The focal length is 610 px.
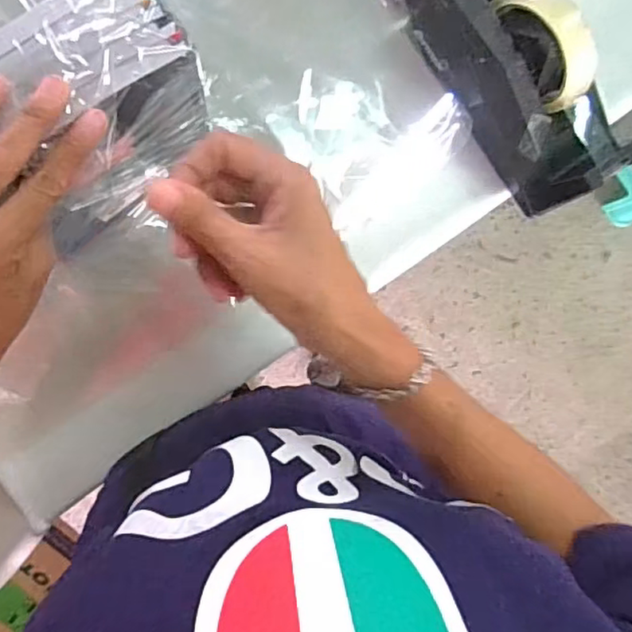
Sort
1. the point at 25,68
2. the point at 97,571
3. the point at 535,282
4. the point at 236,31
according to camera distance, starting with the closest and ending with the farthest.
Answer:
the point at 97,571, the point at 25,68, the point at 236,31, the point at 535,282

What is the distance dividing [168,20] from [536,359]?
1.17m

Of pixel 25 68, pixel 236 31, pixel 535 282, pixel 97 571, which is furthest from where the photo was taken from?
pixel 535 282

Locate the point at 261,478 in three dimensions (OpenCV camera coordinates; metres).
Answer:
(-0.028, 0.083, 0.316)

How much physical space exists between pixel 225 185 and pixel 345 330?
9.7 cm

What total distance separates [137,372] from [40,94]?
27.0 cm

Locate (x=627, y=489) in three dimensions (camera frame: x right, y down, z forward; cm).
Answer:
(65.1, 36.2, 131.1)

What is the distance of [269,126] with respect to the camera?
0.50 meters

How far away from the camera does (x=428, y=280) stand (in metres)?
1.32

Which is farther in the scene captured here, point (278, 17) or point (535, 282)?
point (535, 282)

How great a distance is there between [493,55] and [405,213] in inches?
5.52

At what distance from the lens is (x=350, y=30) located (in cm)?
50.9

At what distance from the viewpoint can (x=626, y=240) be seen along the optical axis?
54.03 inches

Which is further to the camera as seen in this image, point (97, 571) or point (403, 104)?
point (403, 104)

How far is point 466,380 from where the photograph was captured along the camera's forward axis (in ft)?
4.38

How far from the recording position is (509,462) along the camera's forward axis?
327 mm

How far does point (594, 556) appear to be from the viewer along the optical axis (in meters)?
0.32

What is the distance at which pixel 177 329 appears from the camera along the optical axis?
0.51 m

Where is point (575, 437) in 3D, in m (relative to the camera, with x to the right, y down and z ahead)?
(0.549, 0.256, 1.323)

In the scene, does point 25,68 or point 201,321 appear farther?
point 201,321

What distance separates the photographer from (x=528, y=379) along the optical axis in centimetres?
131.8

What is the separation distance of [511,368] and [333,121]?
0.95m

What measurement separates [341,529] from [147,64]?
246mm
